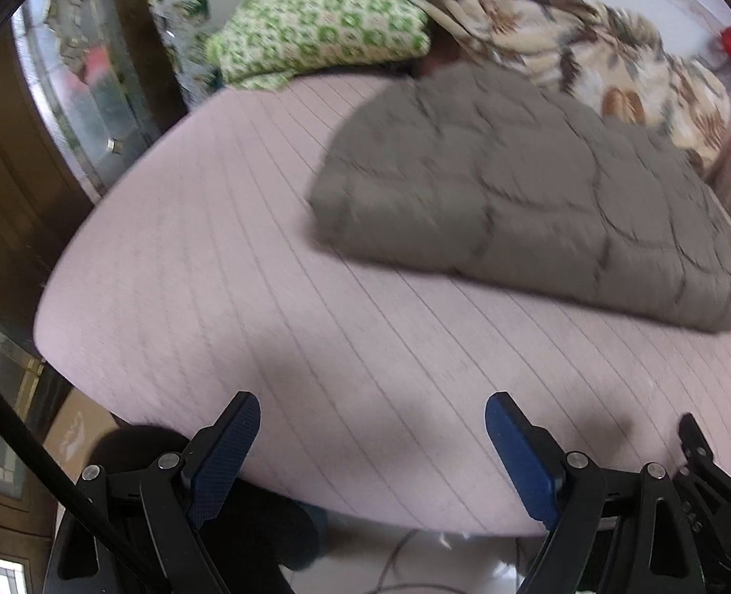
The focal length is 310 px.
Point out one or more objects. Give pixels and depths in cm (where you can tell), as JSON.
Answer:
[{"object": "pink bed", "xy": [274, 325], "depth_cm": 24.0}, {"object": "grey-brown quilted padded garment", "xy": [527, 199], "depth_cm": 18.5}, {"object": "green patterned pillow", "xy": [314, 38]}]

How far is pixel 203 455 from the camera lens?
6.9 centimetres

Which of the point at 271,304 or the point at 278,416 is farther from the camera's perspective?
the point at 271,304

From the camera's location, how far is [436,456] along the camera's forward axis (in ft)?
0.599

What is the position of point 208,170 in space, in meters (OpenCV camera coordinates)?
(-0.240, -0.195, 0.404)

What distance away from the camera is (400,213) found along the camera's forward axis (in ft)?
0.676

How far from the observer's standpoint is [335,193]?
0.216 meters

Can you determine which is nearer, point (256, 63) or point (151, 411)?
point (151, 411)

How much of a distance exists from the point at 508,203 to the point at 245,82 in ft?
2.409

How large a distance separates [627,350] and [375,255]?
244 millimetres

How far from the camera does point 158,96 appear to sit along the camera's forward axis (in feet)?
2.369

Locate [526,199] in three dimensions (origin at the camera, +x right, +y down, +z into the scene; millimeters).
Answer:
(109, -67, 185)

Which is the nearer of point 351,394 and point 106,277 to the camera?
point 351,394

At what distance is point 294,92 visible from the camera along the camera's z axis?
552 mm

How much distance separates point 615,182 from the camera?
0.598 feet

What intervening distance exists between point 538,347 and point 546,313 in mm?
35

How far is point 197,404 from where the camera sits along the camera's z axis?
210 millimetres

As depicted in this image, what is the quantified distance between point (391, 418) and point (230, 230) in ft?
0.825
